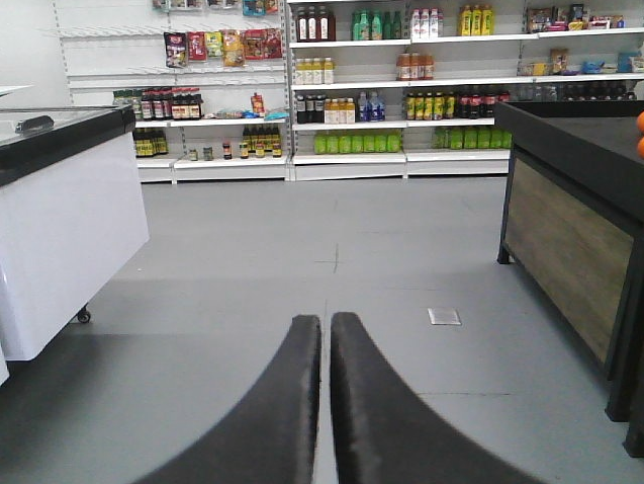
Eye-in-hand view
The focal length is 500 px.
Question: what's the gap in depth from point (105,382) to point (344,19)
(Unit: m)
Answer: about 2.17 metres

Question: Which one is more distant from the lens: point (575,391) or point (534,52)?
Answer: point (534,52)

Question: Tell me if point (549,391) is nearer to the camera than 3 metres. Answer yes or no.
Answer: yes

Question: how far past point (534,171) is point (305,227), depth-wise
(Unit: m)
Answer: about 1.00 metres

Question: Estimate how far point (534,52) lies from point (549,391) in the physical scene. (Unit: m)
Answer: about 3.14 metres

